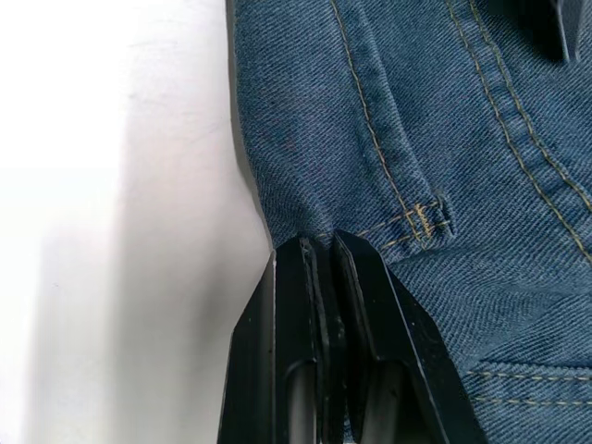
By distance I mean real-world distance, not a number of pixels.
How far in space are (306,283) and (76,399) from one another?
0.080 metres

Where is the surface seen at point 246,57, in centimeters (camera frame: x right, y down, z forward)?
(-1.4, -4.8, 10.6)

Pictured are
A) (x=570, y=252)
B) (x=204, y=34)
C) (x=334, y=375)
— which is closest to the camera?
(x=334, y=375)

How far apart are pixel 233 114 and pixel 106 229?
0.177ft

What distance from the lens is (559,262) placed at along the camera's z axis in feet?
0.295

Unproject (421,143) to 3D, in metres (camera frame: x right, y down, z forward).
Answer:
(0.037, -0.022, 0.105)

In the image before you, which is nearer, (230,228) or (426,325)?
(426,325)

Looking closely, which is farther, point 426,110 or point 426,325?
point 426,110

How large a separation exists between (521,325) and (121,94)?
14.0 cm

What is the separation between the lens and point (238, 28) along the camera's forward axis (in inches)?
4.30

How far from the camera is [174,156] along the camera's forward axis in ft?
0.381

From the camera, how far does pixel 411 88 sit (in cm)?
11.0

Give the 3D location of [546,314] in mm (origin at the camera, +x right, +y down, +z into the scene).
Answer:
(69, 25, 96)

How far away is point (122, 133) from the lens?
0.118m

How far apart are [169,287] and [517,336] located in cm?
9.9

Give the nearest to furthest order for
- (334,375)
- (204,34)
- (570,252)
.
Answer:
(334,375), (570,252), (204,34)

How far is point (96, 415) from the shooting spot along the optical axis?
9.9 cm

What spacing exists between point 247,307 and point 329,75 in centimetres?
7.4

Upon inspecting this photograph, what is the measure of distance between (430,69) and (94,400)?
5.45 inches

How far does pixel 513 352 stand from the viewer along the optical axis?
9.5 centimetres

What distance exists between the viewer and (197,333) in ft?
0.345

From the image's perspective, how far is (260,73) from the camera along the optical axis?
10.5 cm

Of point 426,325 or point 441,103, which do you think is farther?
point 441,103
